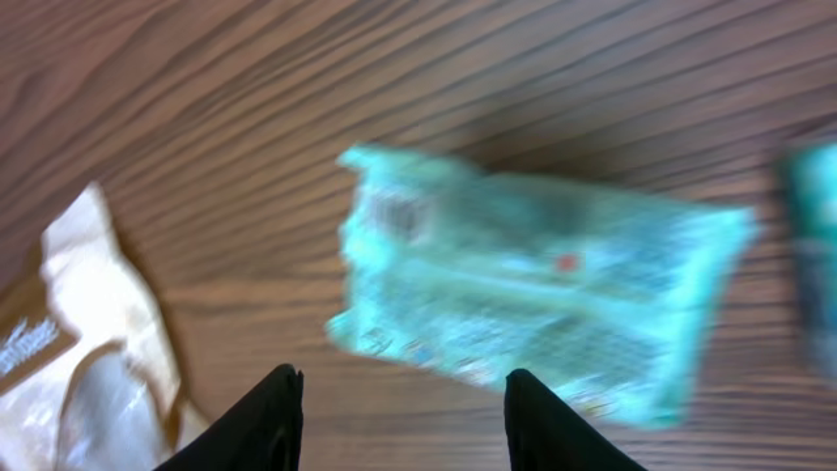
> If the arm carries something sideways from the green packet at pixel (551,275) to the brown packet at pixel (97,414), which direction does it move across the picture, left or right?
Left.
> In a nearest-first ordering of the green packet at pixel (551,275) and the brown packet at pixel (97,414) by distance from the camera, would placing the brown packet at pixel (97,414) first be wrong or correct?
Wrong.
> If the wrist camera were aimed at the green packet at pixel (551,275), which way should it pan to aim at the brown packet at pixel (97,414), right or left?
Left.
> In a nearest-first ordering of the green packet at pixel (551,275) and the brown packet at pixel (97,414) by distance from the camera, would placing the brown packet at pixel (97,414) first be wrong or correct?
Wrong.
